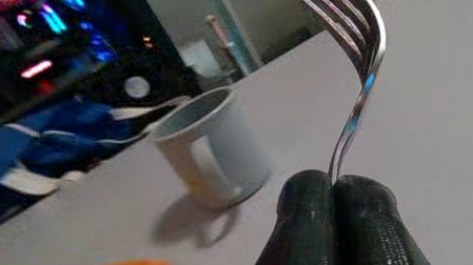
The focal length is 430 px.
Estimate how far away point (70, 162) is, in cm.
78.0
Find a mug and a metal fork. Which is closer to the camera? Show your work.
Mug: at (212, 148), depth ≈ 32.7 cm
Metal fork: at (354, 28), depth ≈ 12.0 cm
Compare the depths: 12.0 < 32.7
Closer to the camera: metal fork
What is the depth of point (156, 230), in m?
0.374
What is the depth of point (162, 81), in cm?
97.6
